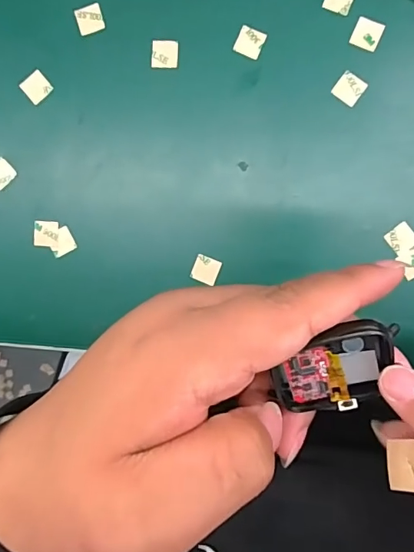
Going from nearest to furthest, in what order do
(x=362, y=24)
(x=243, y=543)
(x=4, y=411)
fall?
(x=4, y=411) → (x=243, y=543) → (x=362, y=24)

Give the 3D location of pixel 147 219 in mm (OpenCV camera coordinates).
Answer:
(-36, -35, 283)

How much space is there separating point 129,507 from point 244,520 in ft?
0.430

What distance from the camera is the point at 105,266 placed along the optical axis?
289 millimetres

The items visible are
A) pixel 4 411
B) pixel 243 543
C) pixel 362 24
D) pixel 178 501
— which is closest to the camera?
pixel 178 501

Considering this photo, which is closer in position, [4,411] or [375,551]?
[4,411]

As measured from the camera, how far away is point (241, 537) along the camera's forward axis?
231 mm

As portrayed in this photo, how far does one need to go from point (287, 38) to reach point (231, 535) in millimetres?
264

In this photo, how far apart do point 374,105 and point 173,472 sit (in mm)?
224

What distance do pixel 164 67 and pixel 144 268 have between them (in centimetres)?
12.0

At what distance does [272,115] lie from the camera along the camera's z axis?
0.872 ft

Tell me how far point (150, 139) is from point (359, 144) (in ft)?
0.405

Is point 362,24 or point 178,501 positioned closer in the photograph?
point 178,501

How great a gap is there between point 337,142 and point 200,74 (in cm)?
9.0

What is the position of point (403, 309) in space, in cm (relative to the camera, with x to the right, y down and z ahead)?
(11.4, 1.9, 26.9)

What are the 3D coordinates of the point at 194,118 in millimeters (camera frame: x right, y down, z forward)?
(-7, -94, 273)

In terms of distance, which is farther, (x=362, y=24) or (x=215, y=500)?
(x=362, y=24)

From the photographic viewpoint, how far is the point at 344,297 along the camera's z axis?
151 millimetres

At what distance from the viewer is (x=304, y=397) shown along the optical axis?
0.177 meters

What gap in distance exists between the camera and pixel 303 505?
0.840ft

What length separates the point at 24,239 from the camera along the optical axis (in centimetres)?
29.1

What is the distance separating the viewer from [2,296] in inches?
11.74

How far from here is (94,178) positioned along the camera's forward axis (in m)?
0.282
